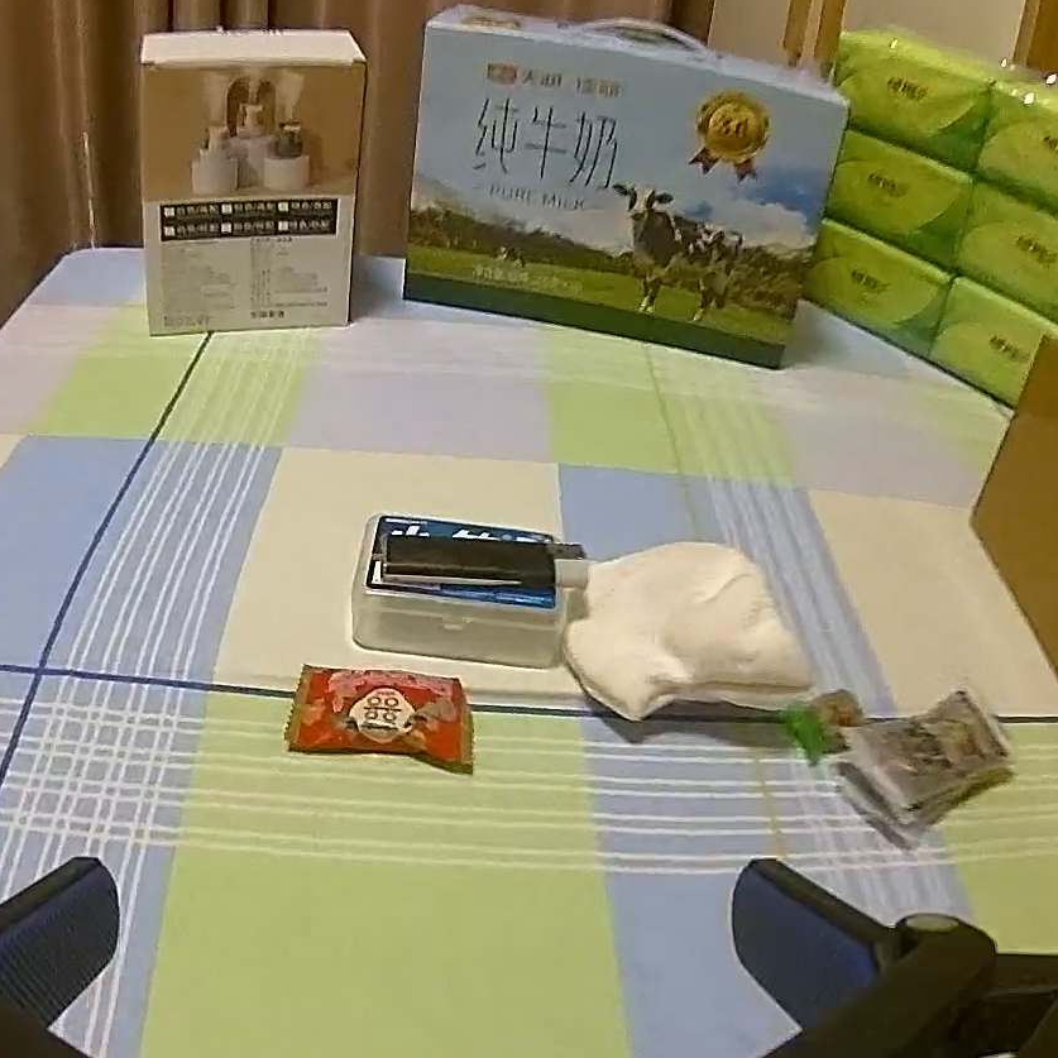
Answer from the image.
Q: Range to the red snack packet at pixel column 343, row 709? In inches, please. Just the number.
A: 13.6
Q: Give the true size of the red snack packet at pixel column 343, row 709 along its longest axis. In inches, please. Just the number.
A: 2.6
Q: The white cloth at pixel column 680, row 618 is how far from the red snack packet at pixel column 343, row 709? In inches, please. Just the number.
A: 5.2
